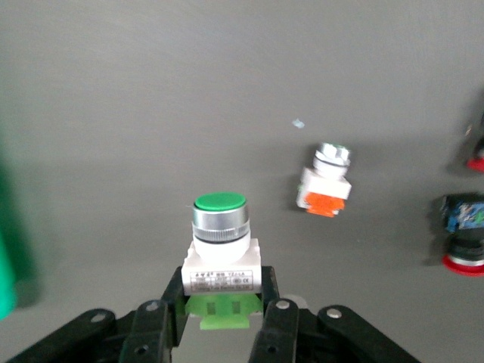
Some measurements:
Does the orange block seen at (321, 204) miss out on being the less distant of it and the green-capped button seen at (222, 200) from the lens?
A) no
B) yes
B
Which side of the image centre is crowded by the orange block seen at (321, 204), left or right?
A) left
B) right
B
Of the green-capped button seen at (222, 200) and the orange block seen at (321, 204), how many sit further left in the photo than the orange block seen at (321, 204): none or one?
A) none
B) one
B
